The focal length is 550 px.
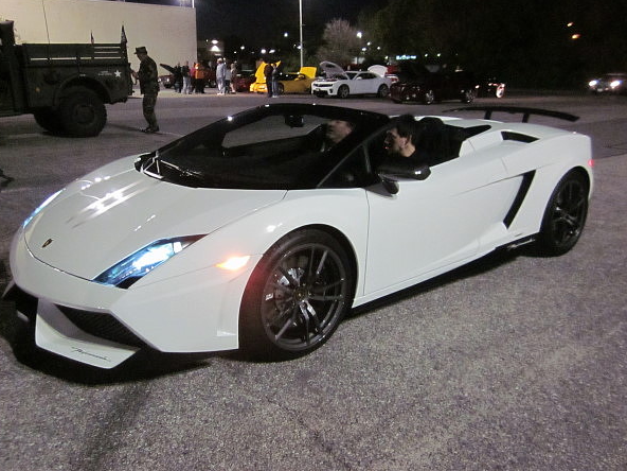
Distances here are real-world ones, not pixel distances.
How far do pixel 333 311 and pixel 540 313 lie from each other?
1378mm

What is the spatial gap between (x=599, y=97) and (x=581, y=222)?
29439mm

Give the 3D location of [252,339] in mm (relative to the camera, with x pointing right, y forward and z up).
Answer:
(-282, 2533, -483)

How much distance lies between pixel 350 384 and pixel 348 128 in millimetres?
1478

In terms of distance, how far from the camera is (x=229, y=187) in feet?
9.03

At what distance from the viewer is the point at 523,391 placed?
2522 mm

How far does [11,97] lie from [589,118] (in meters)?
15.1

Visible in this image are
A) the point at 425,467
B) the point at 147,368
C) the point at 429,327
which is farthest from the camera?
the point at 429,327

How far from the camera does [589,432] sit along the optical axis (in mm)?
2247

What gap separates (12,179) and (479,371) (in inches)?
246

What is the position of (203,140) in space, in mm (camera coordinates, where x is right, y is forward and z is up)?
(-728, 3619, 629)

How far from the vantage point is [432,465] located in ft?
6.70

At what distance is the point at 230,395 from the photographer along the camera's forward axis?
244cm

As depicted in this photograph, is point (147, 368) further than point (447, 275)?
No

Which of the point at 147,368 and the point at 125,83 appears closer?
the point at 147,368

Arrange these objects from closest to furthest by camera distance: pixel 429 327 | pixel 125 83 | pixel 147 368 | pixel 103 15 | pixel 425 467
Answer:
pixel 425 467, pixel 147 368, pixel 429 327, pixel 125 83, pixel 103 15

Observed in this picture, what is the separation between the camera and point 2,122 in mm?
13424

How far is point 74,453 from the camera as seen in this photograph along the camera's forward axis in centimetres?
204

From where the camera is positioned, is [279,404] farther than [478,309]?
No

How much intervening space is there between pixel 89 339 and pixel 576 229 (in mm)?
3646

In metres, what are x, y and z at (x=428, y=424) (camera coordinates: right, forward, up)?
(0.47, 2.27, -0.78)

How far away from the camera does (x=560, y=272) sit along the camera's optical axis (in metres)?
4.03

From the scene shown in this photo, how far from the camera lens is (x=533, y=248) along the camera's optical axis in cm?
431
